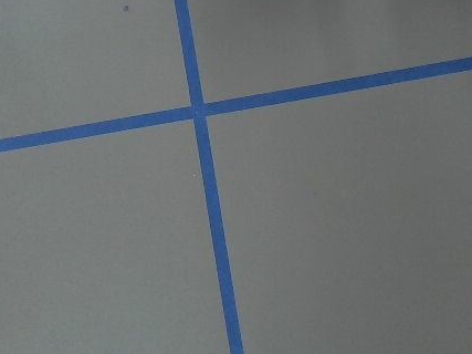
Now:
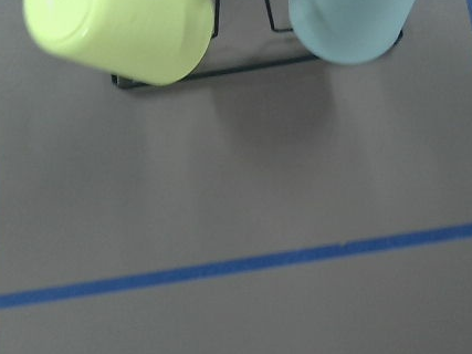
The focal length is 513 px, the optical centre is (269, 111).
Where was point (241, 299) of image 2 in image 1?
[443, 98]
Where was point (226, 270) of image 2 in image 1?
[426, 73]
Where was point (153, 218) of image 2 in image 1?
[352, 28]
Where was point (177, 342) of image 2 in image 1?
[384, 139]
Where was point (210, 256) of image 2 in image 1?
[411, 60]
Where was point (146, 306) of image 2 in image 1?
[352, 109]
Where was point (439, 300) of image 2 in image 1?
out of view
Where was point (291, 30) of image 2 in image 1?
out of view
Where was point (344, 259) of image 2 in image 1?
out of view
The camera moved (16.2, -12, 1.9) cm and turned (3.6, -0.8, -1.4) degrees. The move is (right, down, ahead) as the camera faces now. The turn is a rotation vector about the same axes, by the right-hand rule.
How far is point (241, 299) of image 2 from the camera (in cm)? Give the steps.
Match in image 1: (443, 98)
Lens distortion: small
With the camera's turn undone = (443, 98) rotated by (-3.6, 0.8, 1.4) degrees = (451, 135)
Parallax in x = 451 - 241 = 210 px
Pixels from centre = 451 - 269 = 182 px
Depth = (focal length * move right - pixels from centre * move ahead) / parallax = (513 * 16.2 - 182 * 1.9) / 210 = (8310.6 - 345.8) / 210 = 7964.8 / 210 = 37.9 cm
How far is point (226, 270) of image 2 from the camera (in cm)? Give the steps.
Match in image 1: (426, 73)
Lens distortion: small
With the camera's turn undone = (426, 73) rotated by (-3.6, 0.8, 1.4) degrees = (434, 109)
Parallax in x = 434 - 226 = 208 px
Pixels from centre = 434 - 269 = 165 px
Depth = (focal length * move right - pixels from centre * move ahead) / parallax = (513 * 16.2 - 165 * 1.9) / 208 = (8310.6 - 313.5) / 208 = 7997.1 / 208 = 38.4 cm
